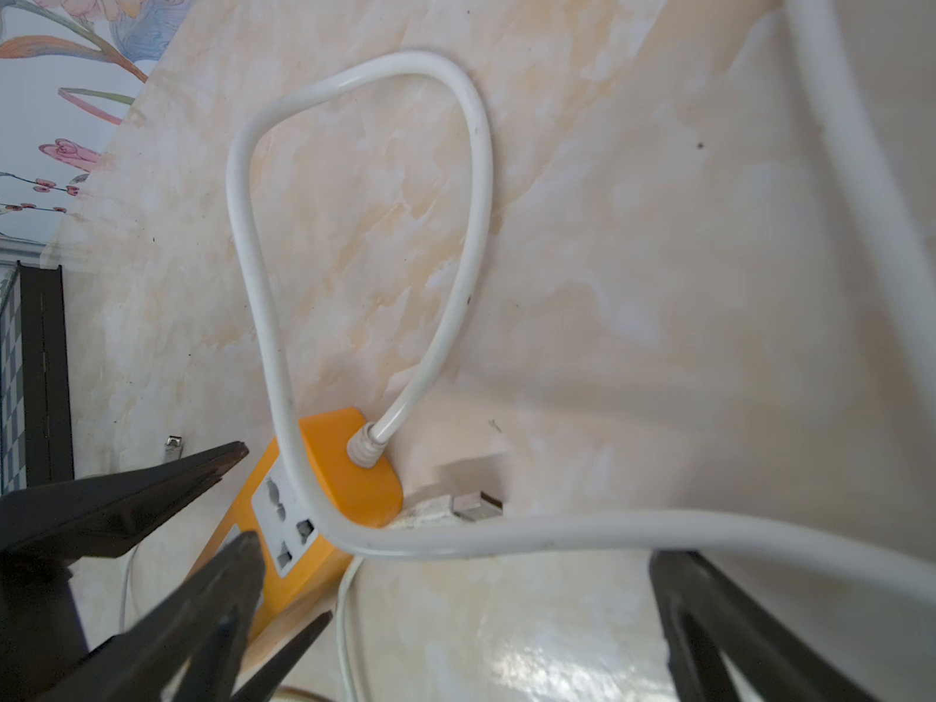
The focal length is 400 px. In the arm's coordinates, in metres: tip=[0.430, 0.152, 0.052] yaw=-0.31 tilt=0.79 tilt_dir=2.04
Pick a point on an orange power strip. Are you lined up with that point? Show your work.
Orange power strip: at (359, 486)
Spot straight below the gripper: (530, 511)
Offset right in the picture ≈ -0.058 m
Offset up in the picture ≈ 0.001 m
Picture right, in the arm's axes = (cos(yaw), sin(yaw)) = (cos(-0.31), sin(-0.31)) = (0.952, -0.305)
Picture up, in the arm's axes = (-sin(yaw), cos(yaw)) = (0.305, 0.952)
Move = offset right · picture right + offset up · picture up = -0.058 · (0.952, -0.305) + 0.001 · (0.305, 0.952) = (-0.055, 0.019) m
New position = tip + move = (0.430, 0.152) + (-0.055, 0.019) = (0.375, 0.171) m
Distance to move = √((-0.055)² + 0.019²) = 0.058 m
Lined up (within 0.02 m)? 0.058 ≥ 0.02, so no
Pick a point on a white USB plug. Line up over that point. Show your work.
White USB plug: at (476, 504)
Spot straight below the gripper: (530, 511)
Offset right in the picture ≈ -0.018 m
Offset up in the picture ≈ 0.000 m
Picture right, in the arm's axes = (cos(yaw), sin(yaw)) = (cos(-0.31), sin(-0.31)) = (0.952, -0.305)
Picture up, in the arm's axes = (-sin(yaw), cos(yaw)) = (0.305, 0.952)
Move = offset right · picture right + offset up · picture up = -0.018 · (0.952, -0.305) + 0.000 · (0.305, 0.952) = (-0.017, 0.005) m
New position = tip + move = (0.430, 0.152) + (-0.017, 0.005) = (0.413, 0.157) m
Distance to move = √((-0.017)² + 0.005²) = 0.018 m
Already lined up (within 0.02 m)? 0.018 < 0.02, so yes
